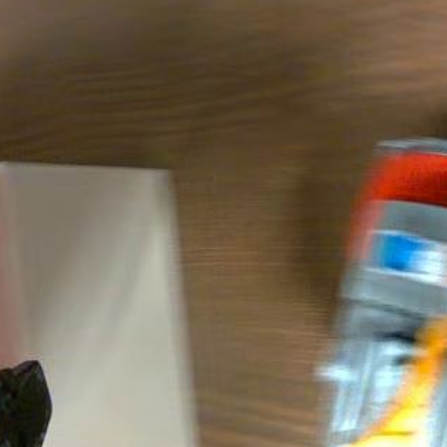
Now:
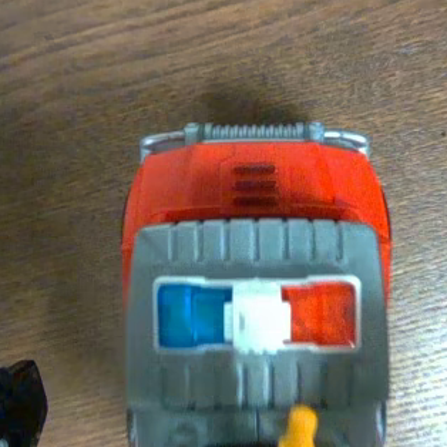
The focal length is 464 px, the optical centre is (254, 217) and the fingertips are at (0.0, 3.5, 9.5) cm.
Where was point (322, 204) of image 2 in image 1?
out of view
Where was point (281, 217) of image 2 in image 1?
out of view
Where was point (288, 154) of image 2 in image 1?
out of view
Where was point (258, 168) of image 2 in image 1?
out of view
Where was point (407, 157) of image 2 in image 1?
out of view
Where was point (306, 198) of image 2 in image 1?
out of view
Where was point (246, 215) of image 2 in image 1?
out of view
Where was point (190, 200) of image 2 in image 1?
[410, 188]
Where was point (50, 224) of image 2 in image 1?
[314, 186]
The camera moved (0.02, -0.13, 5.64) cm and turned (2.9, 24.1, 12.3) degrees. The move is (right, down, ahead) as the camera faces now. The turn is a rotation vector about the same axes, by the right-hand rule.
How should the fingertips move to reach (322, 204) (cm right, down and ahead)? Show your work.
In image 1: out of view, so can't triangulate
Estimated depth ≈ 8.2 cm
Right of the camera = (x - centre x) · depth / focal length = (322 - 254) · 8.2 / 464 = 1.2 cm
Down from the camera = (y - centre y) · depth / focal length = (204 - 217) · 8.2 / 464 = -0.2 cm
Offset = (right, down, depth) - fingertips = (1.2, -0.2, 8.2) - (0.0, 3.5, 9.5) = (1.2, -3.7, -1.3) cm
Between the fingers? no
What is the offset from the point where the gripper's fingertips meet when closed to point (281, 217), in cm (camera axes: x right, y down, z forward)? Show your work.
In image 1: out of view, so can't triangulate
Estimated depth ≈ 8.1 cm
Right of the camera = (x - centre x) · depth / focal length = (281 - 254) · 8.1 / 464 = 0.5 cm
Down from the camera = (y - centre y) · depth / focal length = (217 - 217) · 8.1 / 464 = 0.0 cm
Offset = (right, down, depth) - fingertips = (0.5, 0.0, 8.1) - (0.0, 3.5, 9.5) = (0.5, -3.5, -1.4) cm
Between the fingers? no
